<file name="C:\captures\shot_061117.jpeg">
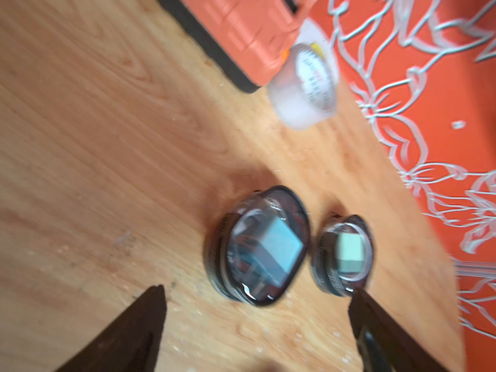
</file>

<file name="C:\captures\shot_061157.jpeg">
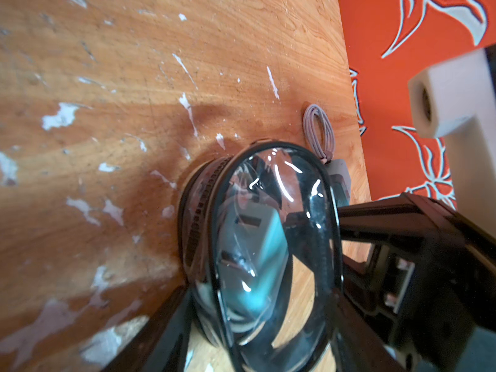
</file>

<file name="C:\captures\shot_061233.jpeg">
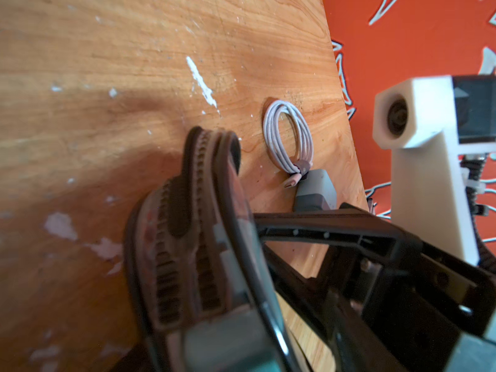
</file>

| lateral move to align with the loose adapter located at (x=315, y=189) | Right: 1.9 inches. |
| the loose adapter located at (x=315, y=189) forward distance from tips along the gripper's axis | 3.7 inches. |
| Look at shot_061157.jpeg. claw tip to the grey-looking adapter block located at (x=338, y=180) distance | 6.8 inches. |
